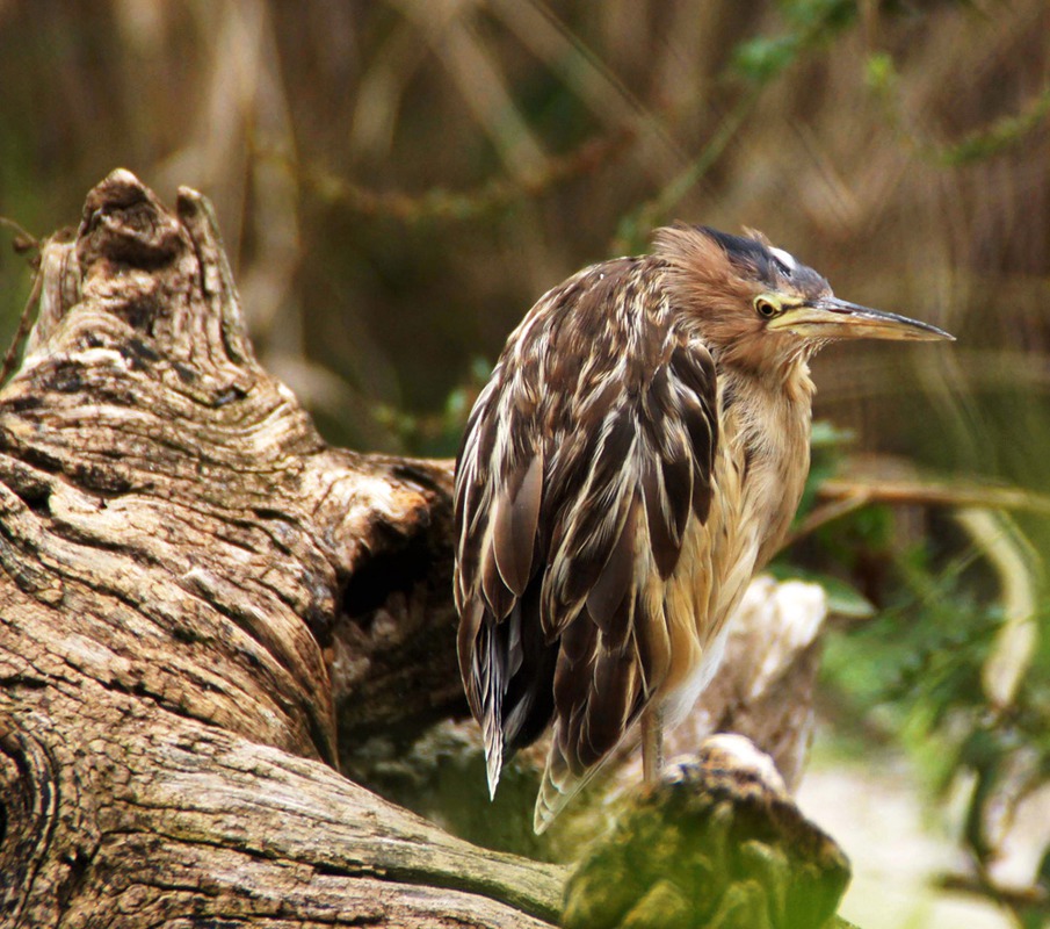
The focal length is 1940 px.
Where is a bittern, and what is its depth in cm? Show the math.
Position in the image: (636, 490)
Edges: (492, 792), (752, 235)
Size in the image = √((752 - 492)² + (792 - 235)²) = 615 px
Actual size ≈ 20.5 cm
Distance from the camera = focal length · actual size / size in the image = 1940 · 20.5 / 615 = 64.7 cm
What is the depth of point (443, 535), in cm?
71.0
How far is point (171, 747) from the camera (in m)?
0.57
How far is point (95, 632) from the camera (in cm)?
59.3
